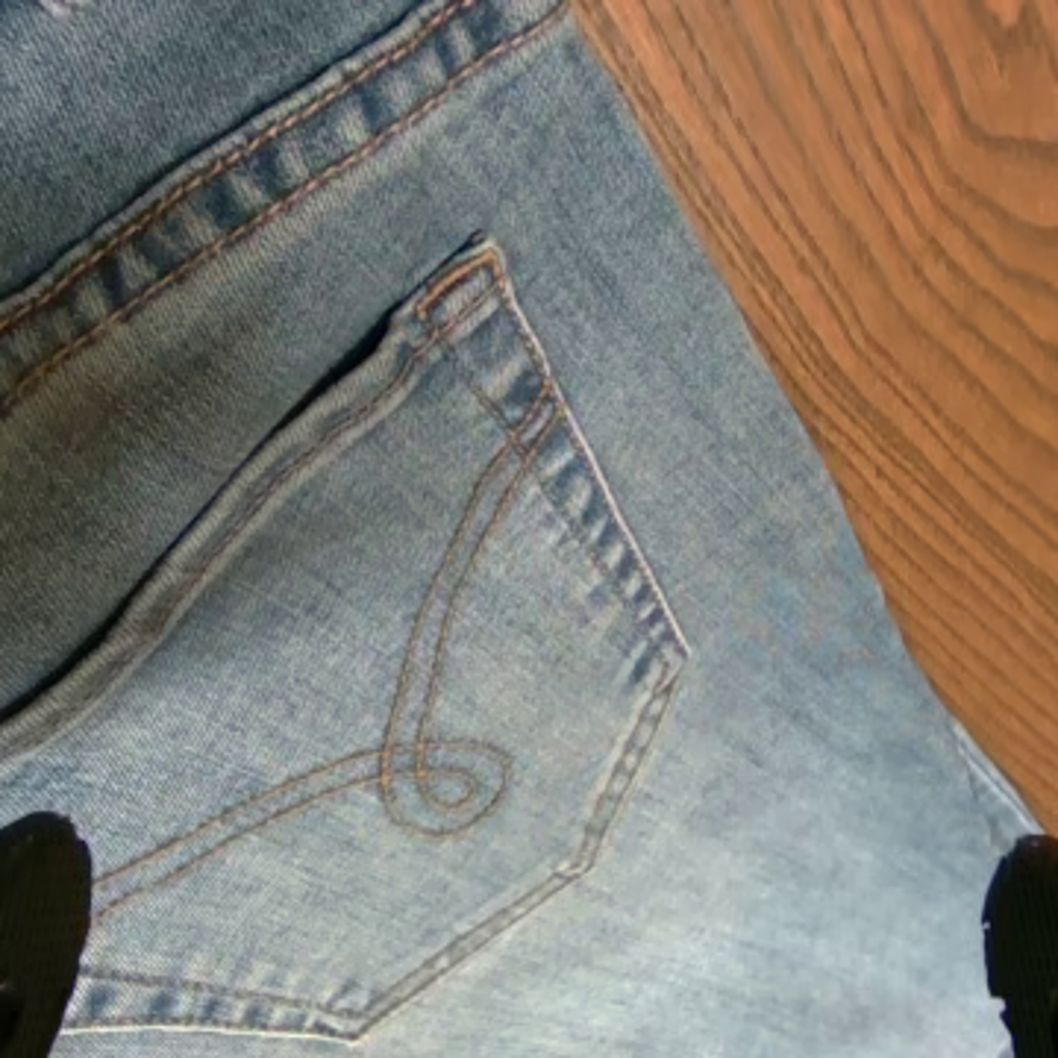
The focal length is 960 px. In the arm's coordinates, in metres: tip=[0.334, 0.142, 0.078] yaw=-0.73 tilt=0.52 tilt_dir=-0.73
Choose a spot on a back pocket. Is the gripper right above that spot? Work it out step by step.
Back pocket: pixel (336, 747)
Spot straight below the gripper: (281, 526)
Error right in the picture ≈ 0.005 m
Error up in the picture ≈ -0.051 m
Picture right, in the arm's axes = (cos(yaw), sin(yaw)) = (cos(-0.73), sin(-0.73)) = (0.745, -0.667)
Picture up, in the arm's axes = (-sin(yaw), cos(yaw)) = (0.667, 0.745)
Move = error right * picture right + error up * picture up = 0.005 * (0.745, -0.667) + (-0.051) * (0.667, 0.745) = (-0.030, -0.041) m
Target = tip + move = (0.334, 0.142) + (-0.030, -0.041) = (0.304, 0.101) m
Distance to move = sqrt((-0.030)^2 + (-0.041)^2) = 0.051 m
Lined up (within 0.02 m)? 0.051 >= 0.02, so no
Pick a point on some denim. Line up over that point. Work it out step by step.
Denim: pixel (224, 504)
Spot straight below the gripper: (281, 526)
Error right in the picture ≈ -0.009 m
Error up in the picture ≈ 0.007 m
Picture right, in the arm's axes = (cos(yaw), sin(yaw)) = (cos(-0.73), sin(-0.73)) = (0.745, -0.667)
Picture up, in the arm's axes = (-sin(yaw), cos(yaw)) = (0.667, 0.745)
Move = error right * picture right + error up * picture up = -0.009 * (0.745, -0.667) + 0.007 * (0.667, 0.745) = (-0.002, 0.011) m
Target = tip + move = (0.334, 0.142) + (-0.002, 0.011) = (0.332, 0.153) m
Distance to move = sqrt((-0.002)^2 + 0.011^2) = 0.011 m
Lined up before moving (within 0.02 m)? 0.011 < 0.02, so yes
